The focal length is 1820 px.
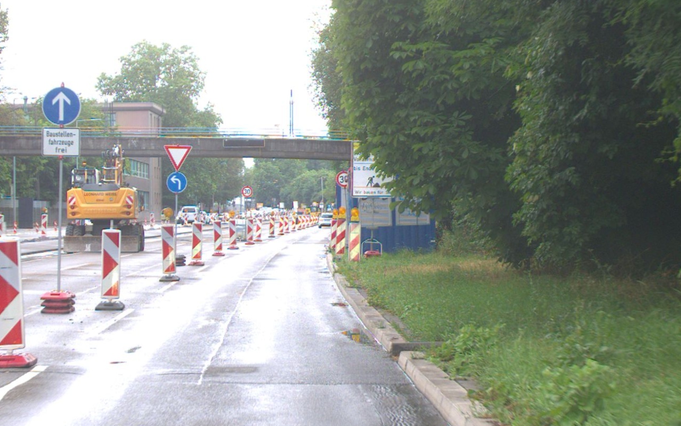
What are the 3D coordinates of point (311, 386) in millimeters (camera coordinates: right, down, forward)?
(-252, 1499, 15790)

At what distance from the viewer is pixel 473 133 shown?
28.2 meters

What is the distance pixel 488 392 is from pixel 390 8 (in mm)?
15064

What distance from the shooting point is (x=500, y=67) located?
26252 millimetres

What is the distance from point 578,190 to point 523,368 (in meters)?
8.44

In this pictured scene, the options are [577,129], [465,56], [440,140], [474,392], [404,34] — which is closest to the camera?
[474,392]

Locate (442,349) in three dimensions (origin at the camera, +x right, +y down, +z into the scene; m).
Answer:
(0.97, 1.30, 17.36)

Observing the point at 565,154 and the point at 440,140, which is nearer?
the point at 565,154

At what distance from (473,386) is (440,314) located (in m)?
7.38

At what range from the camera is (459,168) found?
27.7 m

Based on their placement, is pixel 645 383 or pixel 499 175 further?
pixel 499 175

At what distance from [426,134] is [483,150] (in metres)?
2.23

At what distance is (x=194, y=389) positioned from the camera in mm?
15698

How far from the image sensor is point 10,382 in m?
15.7

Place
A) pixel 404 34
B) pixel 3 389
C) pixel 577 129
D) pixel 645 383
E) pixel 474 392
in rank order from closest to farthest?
1. pixel 645 383
2. pixel 474 392
3. pixel 3 389
4. pixel 577 129
5. pixel 404 34

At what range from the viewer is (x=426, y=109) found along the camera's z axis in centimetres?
2854

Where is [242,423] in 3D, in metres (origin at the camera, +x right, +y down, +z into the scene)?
(-0.71, 1.51, 13.10)

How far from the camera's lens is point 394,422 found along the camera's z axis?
43.5 feet

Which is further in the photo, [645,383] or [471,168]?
[471,168]

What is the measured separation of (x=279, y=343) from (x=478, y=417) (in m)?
8.31

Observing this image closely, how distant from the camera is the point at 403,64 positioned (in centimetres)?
2868

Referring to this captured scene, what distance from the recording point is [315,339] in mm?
21517

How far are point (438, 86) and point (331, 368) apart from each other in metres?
12.5
